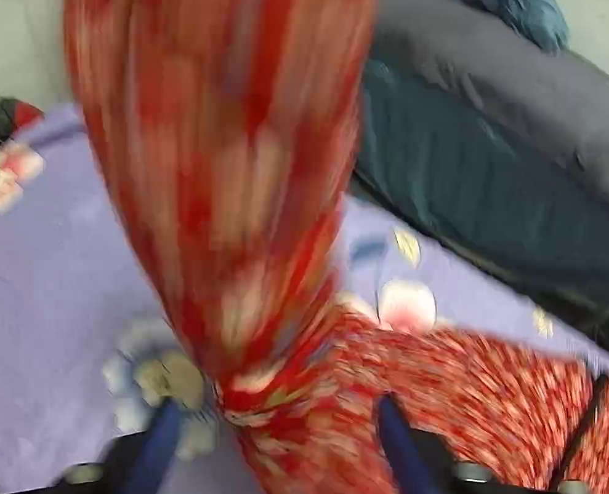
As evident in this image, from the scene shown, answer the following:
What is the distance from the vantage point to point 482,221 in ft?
3.115

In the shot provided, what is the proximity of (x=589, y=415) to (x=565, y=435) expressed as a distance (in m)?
0.043

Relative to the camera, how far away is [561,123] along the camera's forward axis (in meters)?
0.637

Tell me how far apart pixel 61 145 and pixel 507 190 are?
3.122 feet

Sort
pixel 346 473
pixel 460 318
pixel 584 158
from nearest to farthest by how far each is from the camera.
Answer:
pixel 346 473 → pixel 460 318 → pixel 584 158

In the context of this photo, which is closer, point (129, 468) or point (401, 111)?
point (129, 468)

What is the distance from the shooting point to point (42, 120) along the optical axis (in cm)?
55.8

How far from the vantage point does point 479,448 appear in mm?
280

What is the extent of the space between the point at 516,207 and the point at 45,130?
103.0 centimetres

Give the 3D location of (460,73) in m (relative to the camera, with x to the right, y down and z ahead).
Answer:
(0.372, -0.423, 0.779)

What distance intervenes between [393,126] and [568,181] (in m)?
0.535

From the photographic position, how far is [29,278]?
38.9 centimetres

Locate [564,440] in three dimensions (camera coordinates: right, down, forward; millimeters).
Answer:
(274, 184, 281)

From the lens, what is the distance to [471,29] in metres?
0.868

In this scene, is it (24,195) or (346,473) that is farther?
(24,195)

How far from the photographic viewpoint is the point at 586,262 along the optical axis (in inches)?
27.64

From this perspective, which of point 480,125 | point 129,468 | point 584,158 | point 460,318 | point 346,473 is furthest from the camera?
point 480,125

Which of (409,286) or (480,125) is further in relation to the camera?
(480,125)

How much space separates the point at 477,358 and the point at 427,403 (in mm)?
72

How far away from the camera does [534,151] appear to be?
0.715 metres

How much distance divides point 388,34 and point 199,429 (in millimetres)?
996

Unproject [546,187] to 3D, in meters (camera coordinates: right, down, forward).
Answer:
(0.550, -0.153, 0.727)

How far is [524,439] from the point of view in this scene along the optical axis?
0.930 ft
